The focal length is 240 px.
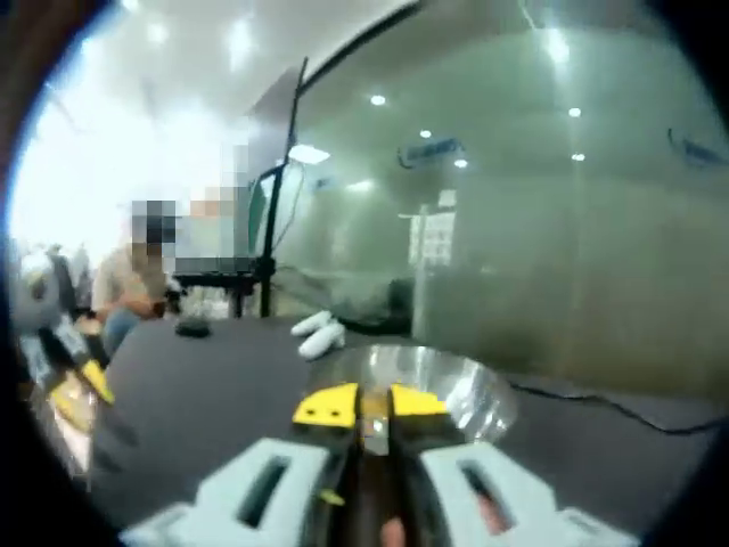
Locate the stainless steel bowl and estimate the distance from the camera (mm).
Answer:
(467,393), 229 mm

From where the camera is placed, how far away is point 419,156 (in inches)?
25.60

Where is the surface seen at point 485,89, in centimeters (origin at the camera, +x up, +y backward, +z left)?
(51.2, -45.6, -30.7)

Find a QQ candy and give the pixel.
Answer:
(373, 403)

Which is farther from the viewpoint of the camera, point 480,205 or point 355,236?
point 355,236

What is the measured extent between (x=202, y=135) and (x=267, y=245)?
2.35 m

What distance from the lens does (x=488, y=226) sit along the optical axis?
0.51 m

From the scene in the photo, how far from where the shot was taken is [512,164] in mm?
444

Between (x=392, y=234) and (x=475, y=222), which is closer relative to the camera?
(x=475, y=222)

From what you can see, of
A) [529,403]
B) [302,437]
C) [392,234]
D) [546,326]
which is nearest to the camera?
[302,437]

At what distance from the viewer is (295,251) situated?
128.3cm

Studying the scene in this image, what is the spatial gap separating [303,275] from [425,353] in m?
0.99

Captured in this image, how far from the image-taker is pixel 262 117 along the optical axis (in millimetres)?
656

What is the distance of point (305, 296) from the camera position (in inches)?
45.84

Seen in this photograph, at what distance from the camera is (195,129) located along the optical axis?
1.75 meters

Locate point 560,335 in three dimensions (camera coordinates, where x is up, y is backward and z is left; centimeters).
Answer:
(-12.3, -36.8, -38.1)

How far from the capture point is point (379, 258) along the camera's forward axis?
78.7 centimetres

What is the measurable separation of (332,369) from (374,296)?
1.875 feet

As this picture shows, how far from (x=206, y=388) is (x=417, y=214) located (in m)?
0.65
